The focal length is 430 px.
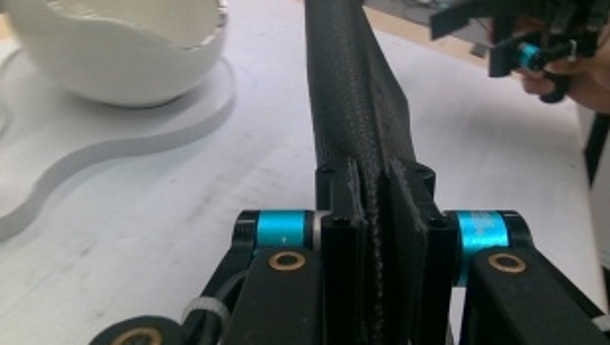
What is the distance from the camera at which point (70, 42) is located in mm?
256

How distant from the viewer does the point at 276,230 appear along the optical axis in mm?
90

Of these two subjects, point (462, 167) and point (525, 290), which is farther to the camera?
point (462, 167)

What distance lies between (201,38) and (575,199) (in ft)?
1.08

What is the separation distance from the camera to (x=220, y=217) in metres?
0.27

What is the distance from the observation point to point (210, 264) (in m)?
0.24

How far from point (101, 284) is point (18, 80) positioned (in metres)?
0.19

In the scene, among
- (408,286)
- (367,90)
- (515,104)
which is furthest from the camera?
(515,104)

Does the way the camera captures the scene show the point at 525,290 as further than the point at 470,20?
No

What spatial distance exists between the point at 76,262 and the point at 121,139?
91 millimetres

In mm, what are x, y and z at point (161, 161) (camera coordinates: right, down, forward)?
(-97, -7, 300)

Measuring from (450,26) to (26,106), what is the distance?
0.32 m

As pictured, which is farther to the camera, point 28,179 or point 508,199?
point 508,199

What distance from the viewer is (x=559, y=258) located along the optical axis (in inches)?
11.37

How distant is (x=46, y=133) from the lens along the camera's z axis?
284 mm

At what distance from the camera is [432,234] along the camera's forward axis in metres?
0.08

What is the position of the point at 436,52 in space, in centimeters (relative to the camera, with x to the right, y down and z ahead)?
(15.9, -14.4, 51.5)

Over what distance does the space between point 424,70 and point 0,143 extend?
1.267 ft

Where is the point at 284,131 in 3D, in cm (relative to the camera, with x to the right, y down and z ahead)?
(-1.6, -3.2, 34.7)

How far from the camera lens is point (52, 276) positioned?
22.5 cm

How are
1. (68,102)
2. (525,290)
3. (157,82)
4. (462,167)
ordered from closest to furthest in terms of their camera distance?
(525,290) < (157,82) < (68,102) < (462,167)

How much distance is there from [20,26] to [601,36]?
0.38 m

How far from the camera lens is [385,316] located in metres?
0.09
